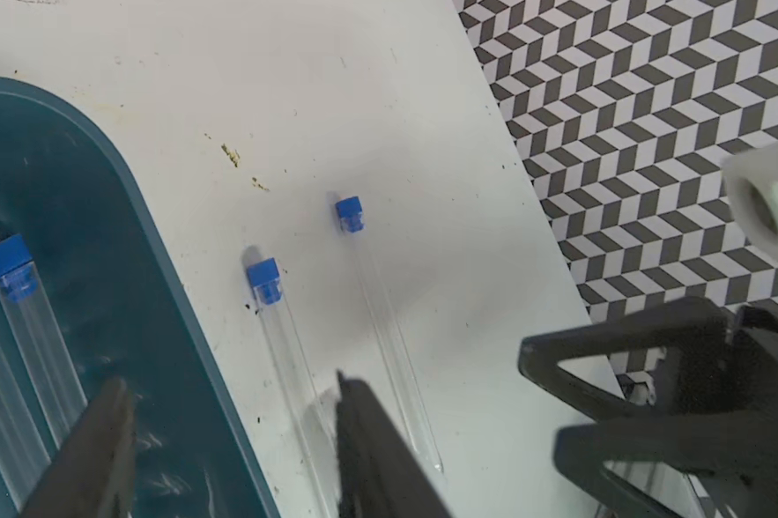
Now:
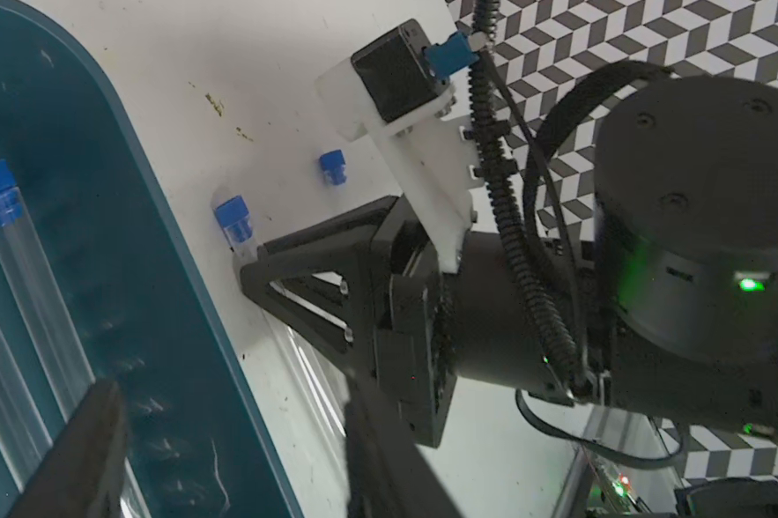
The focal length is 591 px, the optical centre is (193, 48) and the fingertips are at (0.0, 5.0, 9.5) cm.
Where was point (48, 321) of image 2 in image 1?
[61, 395]
